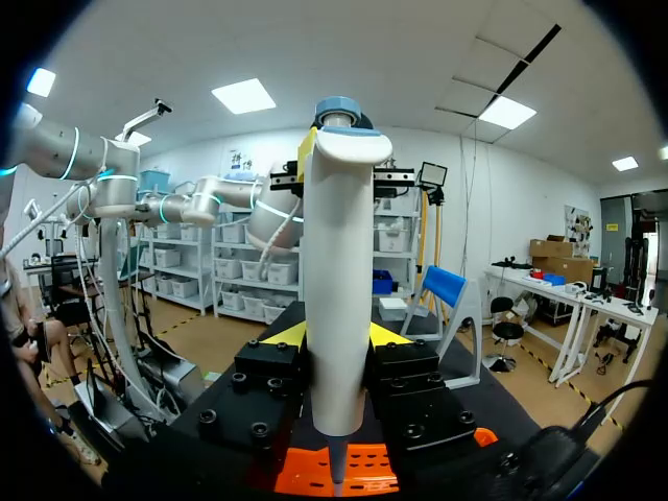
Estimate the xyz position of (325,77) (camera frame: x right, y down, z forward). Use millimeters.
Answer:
(-132, -1618, 1702)

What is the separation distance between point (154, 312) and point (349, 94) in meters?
3.641

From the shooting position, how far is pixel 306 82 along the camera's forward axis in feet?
5.865

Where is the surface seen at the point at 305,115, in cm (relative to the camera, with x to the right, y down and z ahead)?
(-43.0, -165.6, 248.0)

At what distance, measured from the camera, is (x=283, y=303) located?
2.443 metres

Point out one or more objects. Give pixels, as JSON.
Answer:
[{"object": "orange bin", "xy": [364, 470]}, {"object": "pipette", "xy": [337, 262]}]

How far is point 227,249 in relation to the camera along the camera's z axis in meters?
2.841

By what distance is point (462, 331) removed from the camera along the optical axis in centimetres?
231.6

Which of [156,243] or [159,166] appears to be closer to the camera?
[156,243]

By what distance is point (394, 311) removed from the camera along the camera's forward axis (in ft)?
2.856

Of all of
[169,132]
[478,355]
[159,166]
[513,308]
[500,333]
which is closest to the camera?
[478,355]

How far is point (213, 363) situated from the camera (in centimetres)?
144.3

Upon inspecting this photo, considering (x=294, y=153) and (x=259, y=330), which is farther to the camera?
(x=294, y=153)

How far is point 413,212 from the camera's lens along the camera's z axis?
214.5cm

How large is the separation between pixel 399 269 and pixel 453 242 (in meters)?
0.821

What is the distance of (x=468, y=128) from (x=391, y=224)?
1.830m

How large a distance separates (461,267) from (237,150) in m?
3.619

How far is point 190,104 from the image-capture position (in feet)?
6.029
